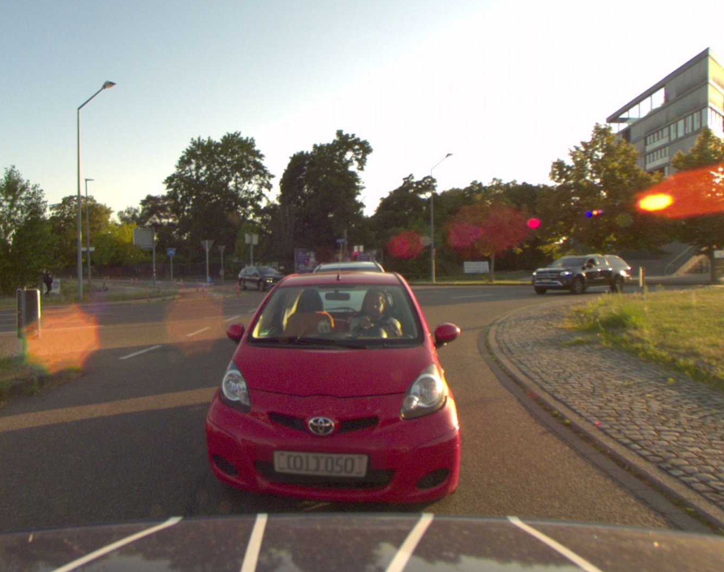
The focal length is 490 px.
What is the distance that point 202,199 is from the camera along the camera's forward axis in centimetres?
6277

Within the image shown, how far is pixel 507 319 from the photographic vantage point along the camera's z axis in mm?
14612

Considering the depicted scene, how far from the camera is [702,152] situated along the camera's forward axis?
4597 centimetres

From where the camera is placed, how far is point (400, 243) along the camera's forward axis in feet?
189

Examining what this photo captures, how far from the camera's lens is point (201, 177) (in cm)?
6408

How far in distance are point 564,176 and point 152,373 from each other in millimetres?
46222

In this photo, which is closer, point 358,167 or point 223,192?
point 358,167

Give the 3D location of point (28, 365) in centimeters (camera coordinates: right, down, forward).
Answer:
(-505, 122, 656)

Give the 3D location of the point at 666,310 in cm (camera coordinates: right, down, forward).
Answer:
(740, 58, 1433)

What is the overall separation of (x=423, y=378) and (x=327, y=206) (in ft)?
154

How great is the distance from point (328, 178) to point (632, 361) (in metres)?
43.7

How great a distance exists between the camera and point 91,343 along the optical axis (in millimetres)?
10206

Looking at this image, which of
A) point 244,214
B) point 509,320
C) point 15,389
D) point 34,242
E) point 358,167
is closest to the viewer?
point 15,389

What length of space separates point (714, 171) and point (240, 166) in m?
47.1

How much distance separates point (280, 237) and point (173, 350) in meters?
42.6

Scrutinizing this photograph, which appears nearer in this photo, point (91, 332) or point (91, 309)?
point (91, 332)

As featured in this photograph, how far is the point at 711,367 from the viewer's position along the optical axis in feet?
23.8

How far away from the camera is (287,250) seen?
167ft

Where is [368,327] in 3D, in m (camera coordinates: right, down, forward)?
(0.01, 0.37, 4.60)

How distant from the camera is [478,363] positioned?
8430 millimetres

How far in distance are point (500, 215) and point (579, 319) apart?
30.3 m

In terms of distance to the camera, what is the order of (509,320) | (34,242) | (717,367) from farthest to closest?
(34,242) → (509,320) → (717,367)

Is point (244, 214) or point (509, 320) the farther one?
point (244, 214)
